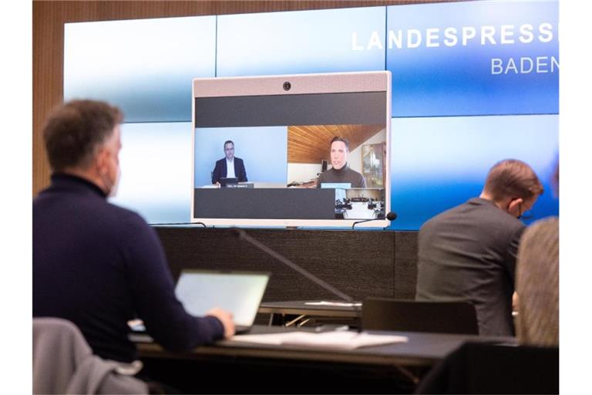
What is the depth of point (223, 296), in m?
4.92
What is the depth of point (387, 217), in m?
6.38
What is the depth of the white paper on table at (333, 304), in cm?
636.1
